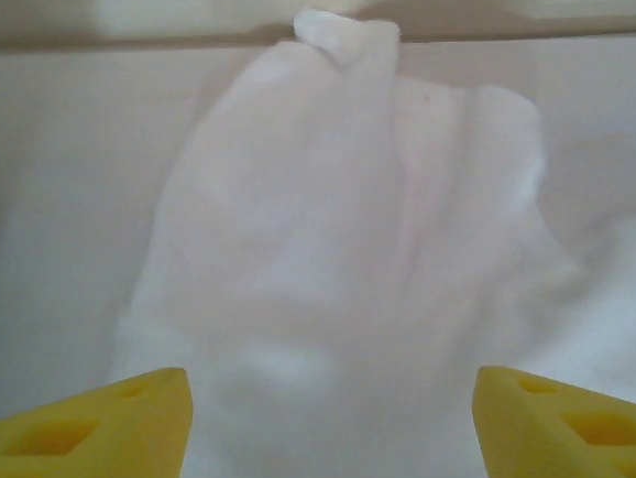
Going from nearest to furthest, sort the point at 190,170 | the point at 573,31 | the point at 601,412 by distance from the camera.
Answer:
the point at 601,412
the point at 190,170
the point at 573,31

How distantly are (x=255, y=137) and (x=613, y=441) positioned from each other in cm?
17.9

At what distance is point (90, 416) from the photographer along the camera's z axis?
0.240 ft

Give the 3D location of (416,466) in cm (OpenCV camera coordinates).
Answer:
(4.0, 9.2, 17.5)

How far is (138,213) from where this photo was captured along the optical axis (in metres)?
0.198

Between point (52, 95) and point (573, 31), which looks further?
point (573, 31)

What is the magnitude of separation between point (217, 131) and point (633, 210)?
8.06 inches

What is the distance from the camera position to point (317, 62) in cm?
21.9

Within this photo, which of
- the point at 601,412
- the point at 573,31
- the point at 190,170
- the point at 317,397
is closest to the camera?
the point at 601,412

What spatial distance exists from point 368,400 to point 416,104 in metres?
0.142

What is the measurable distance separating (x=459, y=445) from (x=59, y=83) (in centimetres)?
24.9

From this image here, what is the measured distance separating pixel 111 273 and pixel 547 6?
25.6 centimetres

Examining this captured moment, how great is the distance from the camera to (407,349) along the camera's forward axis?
0.611 feet

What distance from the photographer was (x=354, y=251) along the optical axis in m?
0.196

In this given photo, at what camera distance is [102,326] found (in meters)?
0.185

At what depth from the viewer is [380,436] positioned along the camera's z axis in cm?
17.7

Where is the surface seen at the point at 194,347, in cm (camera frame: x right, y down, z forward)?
(-5.2, 4.6, 18.4)

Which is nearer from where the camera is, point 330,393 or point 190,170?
point 330,393

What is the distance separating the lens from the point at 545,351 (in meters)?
0.187

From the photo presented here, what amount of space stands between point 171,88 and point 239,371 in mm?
139

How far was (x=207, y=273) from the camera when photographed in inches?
7.55

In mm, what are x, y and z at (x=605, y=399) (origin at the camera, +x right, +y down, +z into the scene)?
(49, 27, 73)

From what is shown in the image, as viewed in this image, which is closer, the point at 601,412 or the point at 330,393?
the point at 601,412
